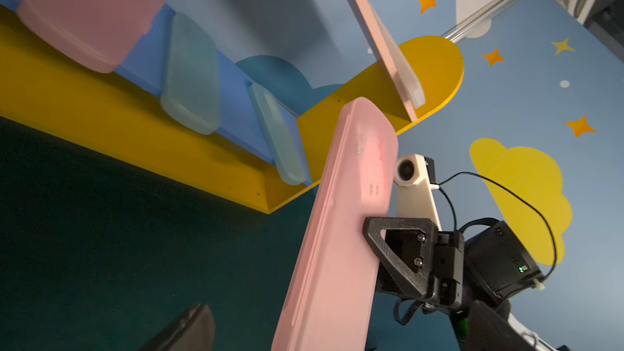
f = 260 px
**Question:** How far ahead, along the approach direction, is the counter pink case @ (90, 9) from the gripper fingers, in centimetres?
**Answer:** 23.5

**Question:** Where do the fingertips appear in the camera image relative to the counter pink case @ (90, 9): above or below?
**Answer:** below

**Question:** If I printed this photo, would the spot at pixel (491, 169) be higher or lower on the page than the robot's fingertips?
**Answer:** higher

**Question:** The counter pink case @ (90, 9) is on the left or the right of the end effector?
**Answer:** left

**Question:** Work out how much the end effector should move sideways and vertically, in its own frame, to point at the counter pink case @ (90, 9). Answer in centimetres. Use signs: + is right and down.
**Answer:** (-25.1, -9.9)

